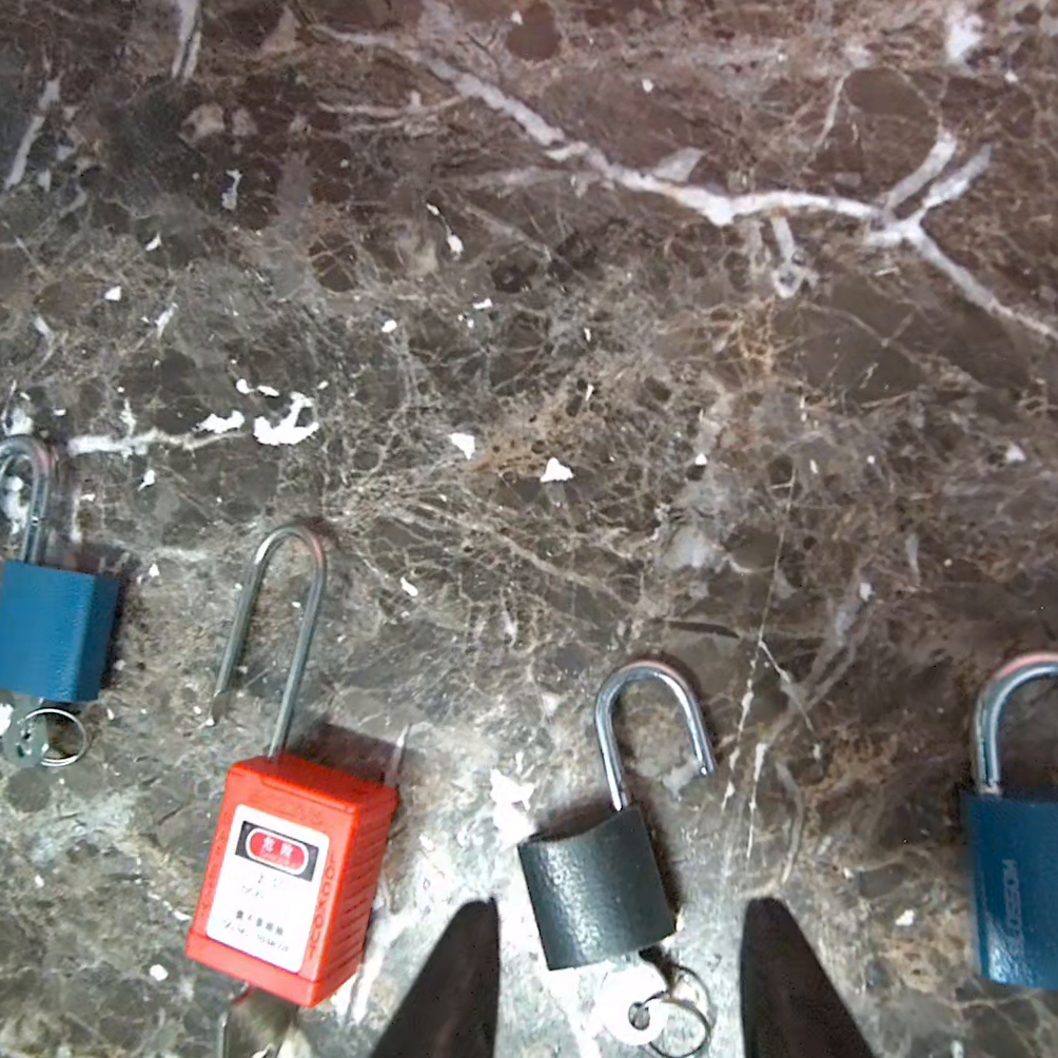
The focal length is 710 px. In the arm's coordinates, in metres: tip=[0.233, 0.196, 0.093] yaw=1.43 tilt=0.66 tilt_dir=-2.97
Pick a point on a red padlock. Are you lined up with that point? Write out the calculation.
Red padlock: pixel (294, 873)
Going straight down, the gripper lands at: (684, 806)
Error right in the image: about -0.092 m
Error up in the image: about -0.014 m
Image right, in the arm's axes = (cos(yaw), sin(yaw)) = (cos(1.43), sin(1.43)) = (0.140, 0.990)
Image up, in the arm's axes = (-sin(yaw), cos(yaw)) = (-0.990, 0.140)
Move = error right * image right + error up * image up = -0.092 * (0.140, 0.990) + (-0.014) * (-0.990, 0.140) = (0.001, -0.093) m
Goal = tip + move = (0.233, 0.196) + (0.001, -0.093) = (0.234, 0.103) m
Distance to move = sqrt(0.001^2 + (-0.093)^2) = 0.093 m
Lined up (within 0.02 m)? 0.093 >= 0.02, so no
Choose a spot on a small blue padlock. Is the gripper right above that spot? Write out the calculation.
Small blue padlock: pixel (50, 628)
Going straight down, the gripper lands at: (684, 806)
Error right in the image: about -0.180 m
Error up in the image: about 0.042 m
Image right, in the arm's axes = (cos(yaw), sin(yaw)) = (cos(1.43), sin(1.43)) = (0.140, 0.990)
Image up, in the arm's axes = (-sin(yaw), cos(yaw)) = (-0.990, 0.140)
Move = error right * image right + error up * image up = -0.180 * (0.140, 0.990) + 0.042 * (-0.990, 0.140) = (-0.067, -0.172) m
Goal = tip + move = (0.233, 0.196) + (-0.067, -0.172) = (0.166, 0.024) m
Distance to move = sqrt((-0.067)^2 + (-0.172)^2) = 0.185 m
Lined up (within 0.02 m)? 0.185 >= 0.02, so no
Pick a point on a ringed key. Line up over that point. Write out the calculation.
Ringed key: pixel (648, 1012)
Going straight down, the gripper lands at: (684, 806)
Error right in the image: about -0.009 m
Error up in the image: about -0.045 m
Image right, in the arm's axes = (cos(yaw), sin(yaw)) = (cos(1.43), sin(1.43)) = (0.140, 0.990)
Image up, in the arm's axes = (-sin(yaw), cos(yaw)) = (-0.990, 0.140)
Move = error right * image right + error up * image up = -0.009 * (0.140, 0.990) + (-0.045) * (-0.990, 0.140) = (0.043, -0.015) m
Goal = tip + move = (0.233, 0.196) + (0.043, -0.015) = (0.276, 0.181) m
Distance to move = sqrt(0.043^2 + (-0.015)^2) = 0.046 m
Lined up before moving (within 0.02 m)? 0.046 >= 0.02, so no
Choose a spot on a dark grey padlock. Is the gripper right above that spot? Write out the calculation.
Dark grey padlock: pixel (595, 901)
Going straight down, the gripper lands at: (684, 806)
Error right in the image: about -0.019 m
Error up in the image: about -0.018 m
Image right, in the arm's axes = (cos(yaw), sin(yaw)) = (cos(1.43), sin(1.43)) = (0.140, 0.990)
Image up, in the arm's axes = (-sin(yaw), cos(yaw)) = (-0.990, 0.140)
Move = error right * image right + error up * image up = -0.019 * (0.140, 0.990) + (-0.018) * (-0.990, 0.140) = (0.015, -0.021) m
Goal = tip + move = (0.233, 0.196) + (0.015, -0.021) = (0.248, 0.175) m
Distance to move = sqrt(0.015^2 + (-0.021)^2) = 0.026 m
Lined up (within 0.02 m)? 0.026 >= 0.02, so no
